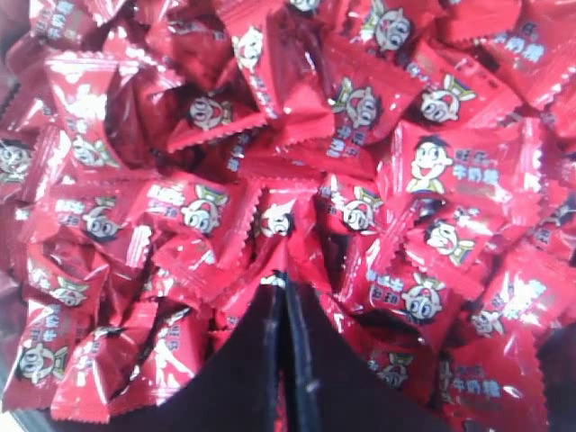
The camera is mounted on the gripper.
[request] Depth check: which is nearer the camera, the spot at pixel (x=425, y=167) or the spot at pixel (x=132, y=217)?
[reply] spot at pixel (x=425, y=167)
[request] Give an estimate of the distance between the spot at pixel (x=499, y=386) and the spot at pixel (x=154, y=22). Measure in centimeters. No need to be exact.
[reply] 15
[request] Give me the depth of the spot at pixel (x=499, y=386). Measure in centimeters. No need to be exact.
[reply] 13
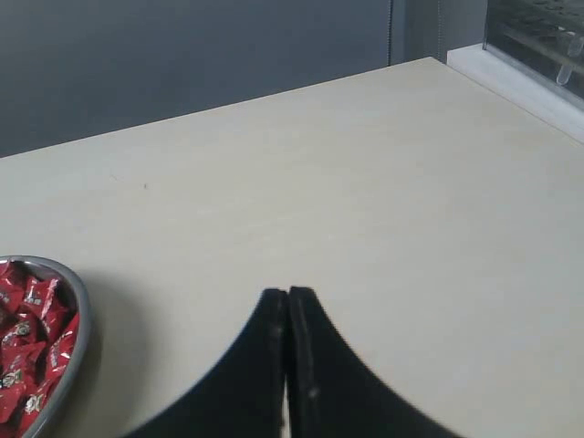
[request] Depth check: which is nearer the camera, the spot at pixel (x=389, y=160) or the spot at pixel (x=69, y=390)?
[reply] spot at pixel (x=69, y=390)
[request] Give an estimate of the distance between the spot at pixel (x=69, y=390) and the spot at pixel (x=389, y=160). Measure in centimeters. No need to be exact.
[reply] 37
[request] Give me the depth of the spot at pixel (x=295, y=260). Measure in centimeters. No need to be exact.
[reply] 39
